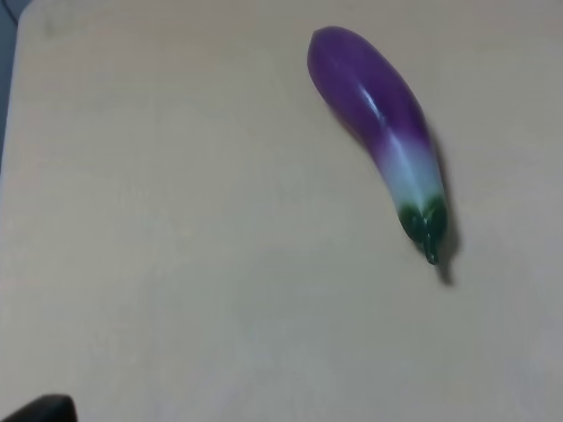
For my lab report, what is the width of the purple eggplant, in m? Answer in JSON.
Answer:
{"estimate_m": 0.037}
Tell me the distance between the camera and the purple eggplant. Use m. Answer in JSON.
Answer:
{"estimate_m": 0.414}
